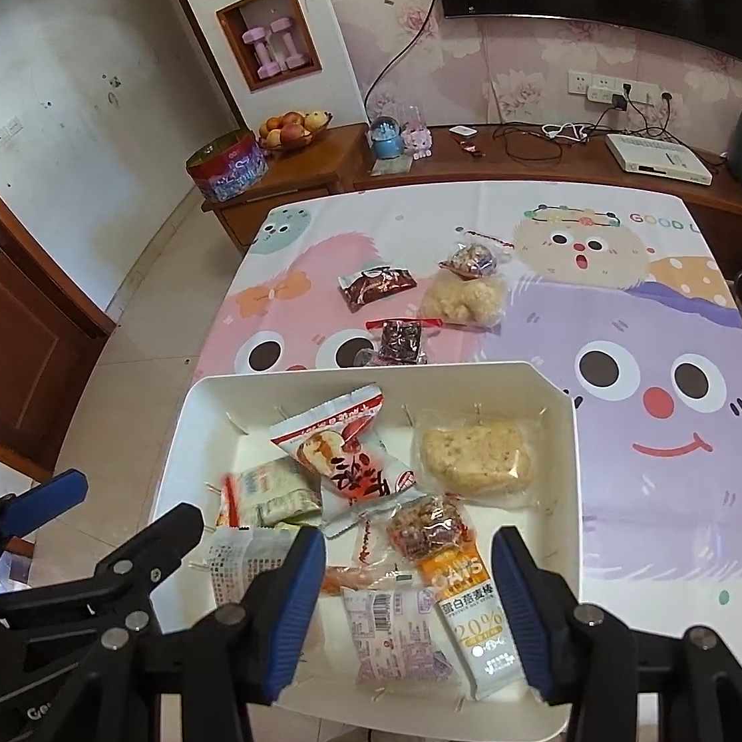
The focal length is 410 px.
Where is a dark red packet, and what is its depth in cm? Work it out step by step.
Location: (376, 285)
Endpoints: (343, 297), (409, 270)
Size in the image = √((409 − 343)² + (297 − 270)²) = 71 px
True size ≈ 8.1 cm
Distance from the camera = focal length × true size ÷ size in the image = 410 × 8.1 ÷ 71 = 46.8 cm
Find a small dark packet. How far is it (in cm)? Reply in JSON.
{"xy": [400, 341], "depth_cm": 38.3}
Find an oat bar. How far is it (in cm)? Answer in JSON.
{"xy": [476, 623], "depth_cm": 26.6}
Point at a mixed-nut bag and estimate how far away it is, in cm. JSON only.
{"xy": [472, 259], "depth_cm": 39.8}
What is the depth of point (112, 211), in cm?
153.5
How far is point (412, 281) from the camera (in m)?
0.439
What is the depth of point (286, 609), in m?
0.085
